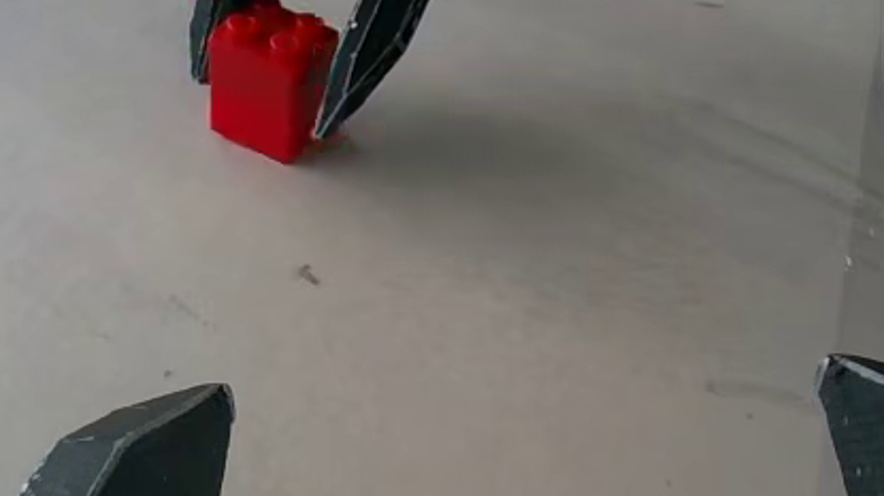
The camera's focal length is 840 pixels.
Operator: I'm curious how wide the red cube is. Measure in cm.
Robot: 4 cm
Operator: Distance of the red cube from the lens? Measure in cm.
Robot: 26 cm
